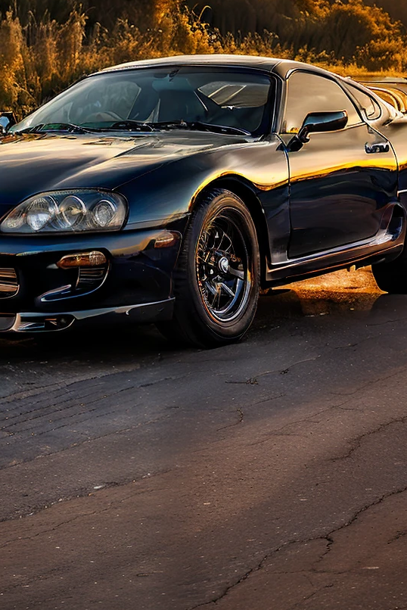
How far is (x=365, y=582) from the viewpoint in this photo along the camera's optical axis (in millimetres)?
3918

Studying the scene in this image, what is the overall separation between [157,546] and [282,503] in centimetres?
58

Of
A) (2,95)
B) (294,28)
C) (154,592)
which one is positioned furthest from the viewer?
(294,28)

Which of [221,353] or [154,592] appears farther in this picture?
[221,353]

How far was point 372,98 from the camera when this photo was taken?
910cm

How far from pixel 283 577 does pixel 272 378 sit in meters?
2.58

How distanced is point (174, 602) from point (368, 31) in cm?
5042

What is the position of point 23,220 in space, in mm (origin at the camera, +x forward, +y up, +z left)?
(6671, 406, 867)

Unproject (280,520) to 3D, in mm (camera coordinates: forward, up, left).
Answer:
(4454, -675, -240)

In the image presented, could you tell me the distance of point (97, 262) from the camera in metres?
6.59

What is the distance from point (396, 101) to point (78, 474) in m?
5.55

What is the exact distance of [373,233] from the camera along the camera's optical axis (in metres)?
8.48

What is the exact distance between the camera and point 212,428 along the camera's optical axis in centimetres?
556

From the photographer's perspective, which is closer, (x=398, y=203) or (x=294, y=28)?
(x=398, y=203)

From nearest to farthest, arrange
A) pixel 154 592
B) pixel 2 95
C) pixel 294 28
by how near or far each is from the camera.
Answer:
pixel 154 592 < pixel 2 95 < pixel 294 28

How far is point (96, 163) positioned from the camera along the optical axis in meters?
7.05

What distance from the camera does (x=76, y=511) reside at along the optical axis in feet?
14.8

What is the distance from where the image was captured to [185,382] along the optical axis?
20.9 ft

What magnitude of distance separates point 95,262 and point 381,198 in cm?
258

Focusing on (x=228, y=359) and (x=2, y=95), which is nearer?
(x=228, y=359)

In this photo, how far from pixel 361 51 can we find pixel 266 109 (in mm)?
41138

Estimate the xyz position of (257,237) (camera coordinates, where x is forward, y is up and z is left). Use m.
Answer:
(7.47, 0.36, -0.29)

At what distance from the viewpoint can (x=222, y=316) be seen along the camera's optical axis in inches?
282
